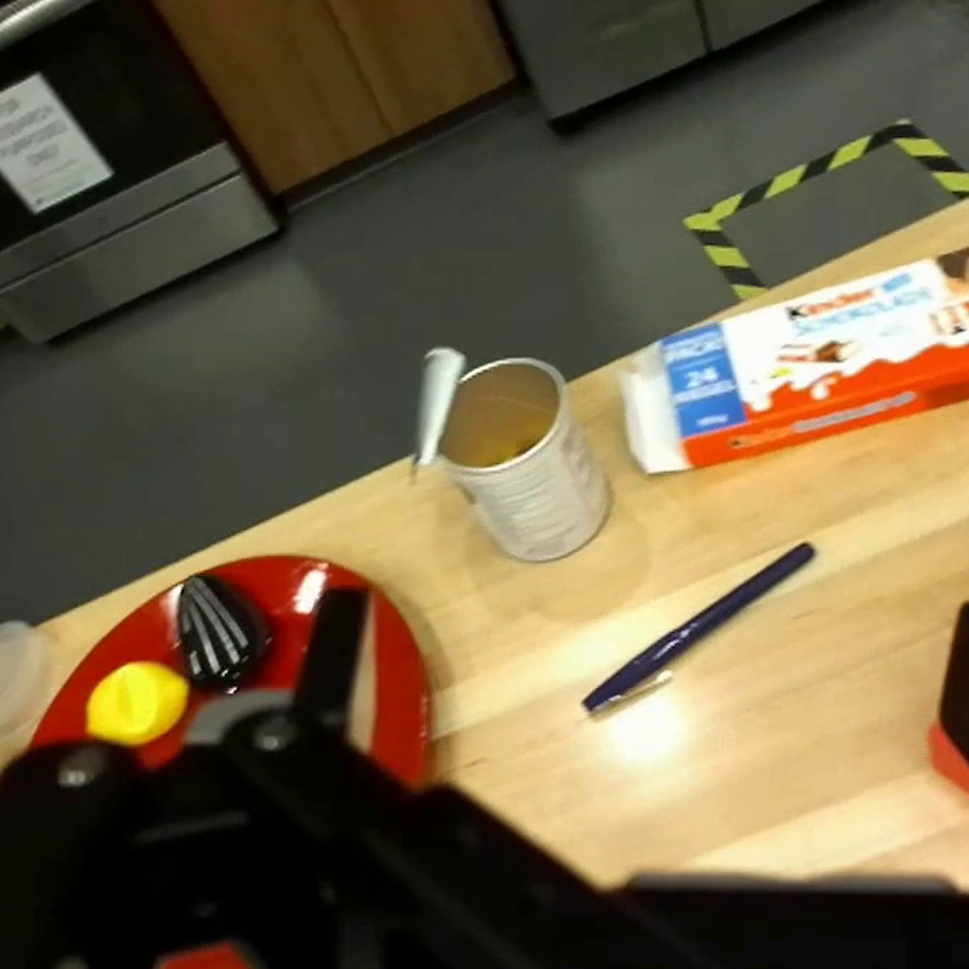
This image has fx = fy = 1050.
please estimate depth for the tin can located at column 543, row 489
Around 0.549 meters
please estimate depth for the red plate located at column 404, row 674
Around 0.585 meters
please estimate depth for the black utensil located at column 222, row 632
Around 0.620 meters
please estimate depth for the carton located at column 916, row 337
Around 0.565 meters
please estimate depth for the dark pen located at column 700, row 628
Around 0.539 meters
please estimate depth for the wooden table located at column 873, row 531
Around 0.543 meters
